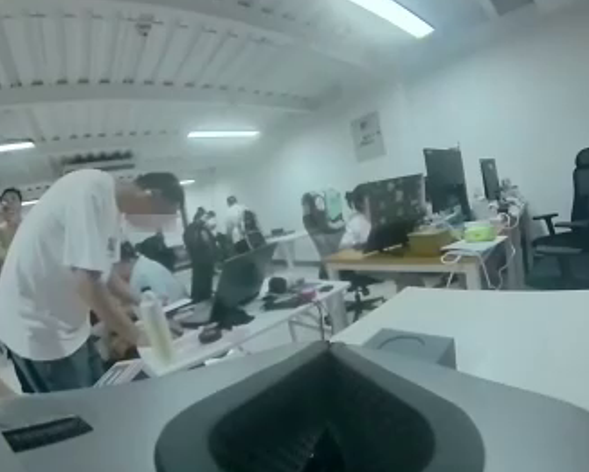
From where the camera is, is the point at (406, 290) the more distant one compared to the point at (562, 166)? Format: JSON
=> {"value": false}
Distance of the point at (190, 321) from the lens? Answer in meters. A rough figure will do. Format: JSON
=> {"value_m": 1.0}
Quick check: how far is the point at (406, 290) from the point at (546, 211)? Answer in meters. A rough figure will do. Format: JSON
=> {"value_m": 2.7}
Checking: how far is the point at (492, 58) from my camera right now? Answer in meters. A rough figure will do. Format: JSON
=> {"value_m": 2.3}
